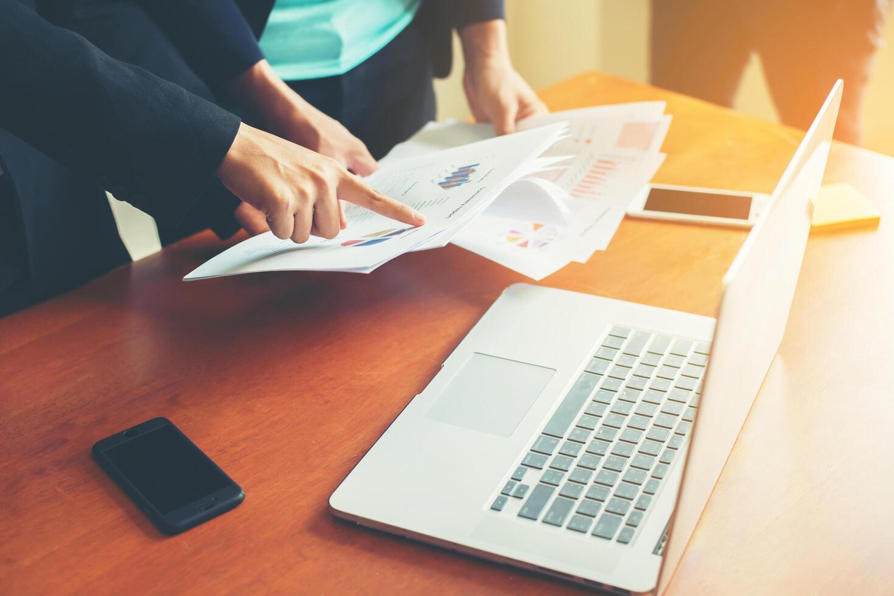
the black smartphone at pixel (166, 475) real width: 6.3cm
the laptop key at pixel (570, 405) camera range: 96.3cm
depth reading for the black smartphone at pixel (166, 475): 94.0cm
